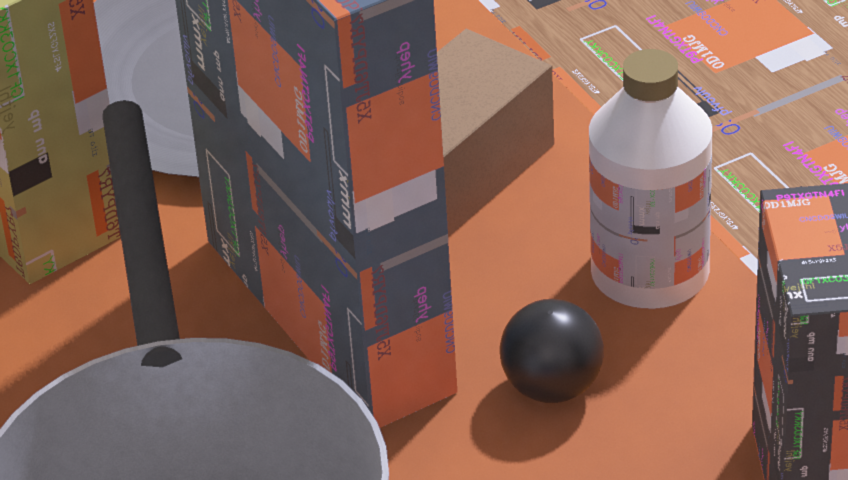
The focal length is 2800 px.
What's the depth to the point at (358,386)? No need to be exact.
1.5 m.
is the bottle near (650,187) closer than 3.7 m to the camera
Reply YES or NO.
YES.
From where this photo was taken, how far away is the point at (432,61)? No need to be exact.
1.4 m.
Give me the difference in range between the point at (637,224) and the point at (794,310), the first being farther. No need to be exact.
0.2 m.
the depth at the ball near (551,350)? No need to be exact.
1.5 m.
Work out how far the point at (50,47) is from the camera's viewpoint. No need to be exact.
1.5 m.
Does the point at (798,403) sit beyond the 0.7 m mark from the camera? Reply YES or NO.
YES.
